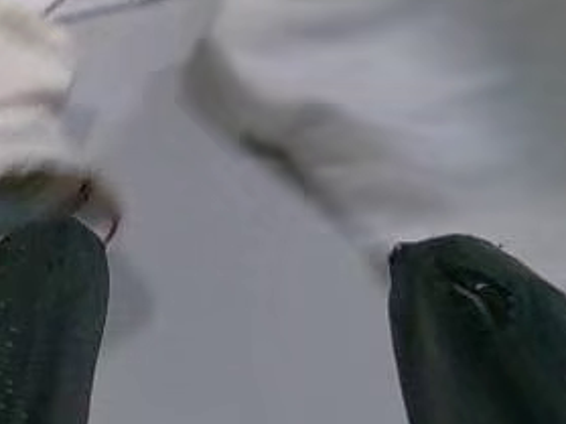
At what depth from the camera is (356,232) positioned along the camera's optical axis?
30.2cm

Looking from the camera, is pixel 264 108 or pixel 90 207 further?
pixel 264 108

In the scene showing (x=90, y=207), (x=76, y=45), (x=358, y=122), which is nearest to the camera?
(x=90, y=207)

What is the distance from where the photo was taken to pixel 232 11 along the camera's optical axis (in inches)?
15.18

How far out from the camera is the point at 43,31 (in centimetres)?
36.8

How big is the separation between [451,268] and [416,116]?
0.821 feet

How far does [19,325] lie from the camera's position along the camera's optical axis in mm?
70

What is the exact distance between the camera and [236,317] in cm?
26.3

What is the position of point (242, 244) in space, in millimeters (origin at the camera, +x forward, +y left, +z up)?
(292, 15, -11)

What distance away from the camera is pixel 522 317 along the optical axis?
7.7 cm

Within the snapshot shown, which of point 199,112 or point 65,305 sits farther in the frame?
point 199,112

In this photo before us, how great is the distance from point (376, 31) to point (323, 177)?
7.6 centimetres

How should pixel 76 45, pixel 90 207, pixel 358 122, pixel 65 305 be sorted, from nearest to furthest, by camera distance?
pixel 65 305 → pixel 90 207 → pixel 358 122 → pixel 76 45

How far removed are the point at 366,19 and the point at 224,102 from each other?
0.232 ft

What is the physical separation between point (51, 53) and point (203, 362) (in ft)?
0.584

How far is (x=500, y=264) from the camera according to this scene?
0.085 metres

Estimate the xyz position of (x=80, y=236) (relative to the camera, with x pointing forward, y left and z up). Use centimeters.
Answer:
(9.0, 2.3, -0.3)

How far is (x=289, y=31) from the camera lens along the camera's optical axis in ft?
1.216

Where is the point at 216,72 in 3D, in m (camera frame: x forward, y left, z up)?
(0.376, 0.031, 0.064)

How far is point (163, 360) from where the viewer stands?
0.246 m

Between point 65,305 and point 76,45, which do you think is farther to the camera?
point 76,45

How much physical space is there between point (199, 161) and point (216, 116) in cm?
3.4
